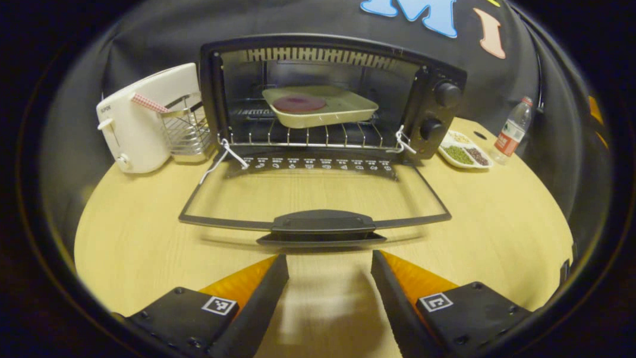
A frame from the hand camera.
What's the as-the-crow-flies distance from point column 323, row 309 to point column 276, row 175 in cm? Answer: 20.4 cm
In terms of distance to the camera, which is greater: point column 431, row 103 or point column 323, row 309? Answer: Point column 431, row 103
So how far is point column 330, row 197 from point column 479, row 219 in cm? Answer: 24.6 cm
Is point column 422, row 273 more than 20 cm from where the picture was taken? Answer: No
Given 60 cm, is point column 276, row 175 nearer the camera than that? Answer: Yes
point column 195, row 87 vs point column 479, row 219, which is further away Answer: Point column 195, row 87
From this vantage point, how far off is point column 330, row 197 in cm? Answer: 24.4 cm
